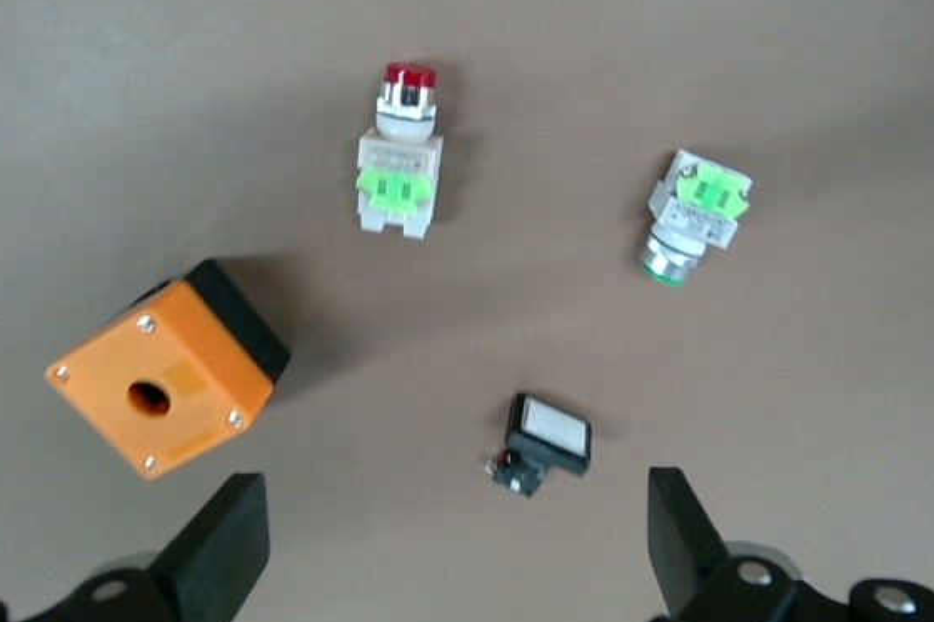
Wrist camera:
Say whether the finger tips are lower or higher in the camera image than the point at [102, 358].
lower
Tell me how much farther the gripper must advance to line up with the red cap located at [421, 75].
approximately 145 millimetres
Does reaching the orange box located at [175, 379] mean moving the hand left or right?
left
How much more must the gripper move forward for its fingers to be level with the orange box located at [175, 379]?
approximately 148 millimetres
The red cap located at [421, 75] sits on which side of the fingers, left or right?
left
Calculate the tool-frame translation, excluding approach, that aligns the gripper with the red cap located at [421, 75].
left by 27 millimetres, up by 126 millimetres
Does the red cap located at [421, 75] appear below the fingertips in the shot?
no
